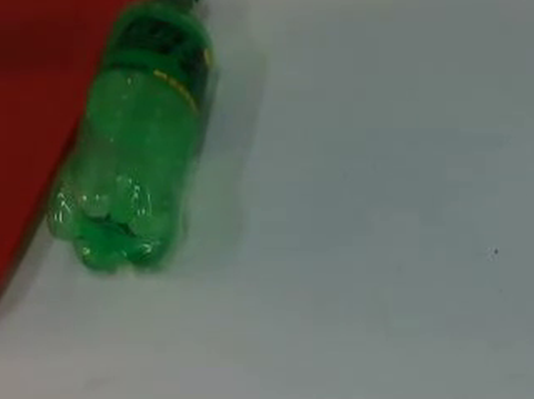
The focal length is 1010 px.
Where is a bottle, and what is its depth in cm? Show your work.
Location: (117, 195)
Edge pixels: (87, 103), (201, 127)
Apparent span = √((201 - 87)² + (127 - 103)²) = 116 px
Real span ≈ 6.2 cm
Distance = focal length × real span / apparent span = 1010 × 6.2 / 116 = 54.0 cm
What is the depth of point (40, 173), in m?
0.582
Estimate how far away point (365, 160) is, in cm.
58.6
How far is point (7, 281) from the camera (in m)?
0.533
